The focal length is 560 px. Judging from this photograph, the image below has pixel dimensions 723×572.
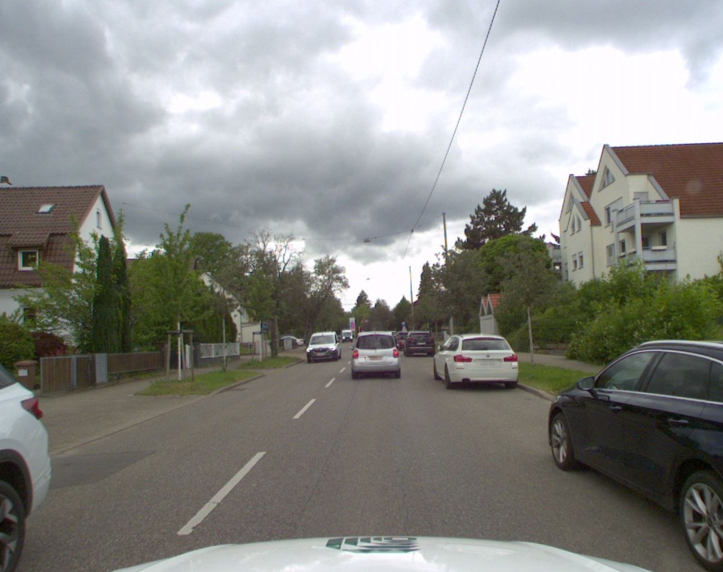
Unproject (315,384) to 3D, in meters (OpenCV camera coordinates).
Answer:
(-1.50, 3.11, 17.59)

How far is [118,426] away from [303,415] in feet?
11.6

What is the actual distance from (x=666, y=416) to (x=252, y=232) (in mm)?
32458

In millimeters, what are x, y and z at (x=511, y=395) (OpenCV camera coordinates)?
(3539, 2564, 12971)

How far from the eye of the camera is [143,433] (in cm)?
979

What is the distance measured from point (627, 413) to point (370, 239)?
39075 millimetres

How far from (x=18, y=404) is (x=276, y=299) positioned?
31516 millimetres

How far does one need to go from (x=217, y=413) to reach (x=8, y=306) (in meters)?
20.4

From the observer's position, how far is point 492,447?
23.3 feet

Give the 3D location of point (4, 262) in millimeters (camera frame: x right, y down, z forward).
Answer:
(-17485, -1117, 27339)

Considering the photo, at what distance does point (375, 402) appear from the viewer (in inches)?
469

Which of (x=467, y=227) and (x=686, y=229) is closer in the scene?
(x=686, y=229)

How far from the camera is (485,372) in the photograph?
1385 cm

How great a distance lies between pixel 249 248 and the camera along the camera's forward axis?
34.5 m

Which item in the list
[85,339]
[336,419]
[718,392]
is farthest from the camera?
[85,339]

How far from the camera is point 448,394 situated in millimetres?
13579

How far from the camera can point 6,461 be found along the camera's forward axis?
3.55 meters

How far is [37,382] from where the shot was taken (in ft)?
14.5

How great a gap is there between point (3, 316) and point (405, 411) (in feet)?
65.5

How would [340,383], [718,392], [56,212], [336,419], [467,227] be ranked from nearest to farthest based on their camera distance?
[718,392] < [336,419] < [340,383] < [56,212] < [467,227]

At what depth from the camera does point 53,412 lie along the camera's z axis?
4205 millimetres

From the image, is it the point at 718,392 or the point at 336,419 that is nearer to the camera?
the point at 718,392

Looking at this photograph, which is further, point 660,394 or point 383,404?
point 383,404
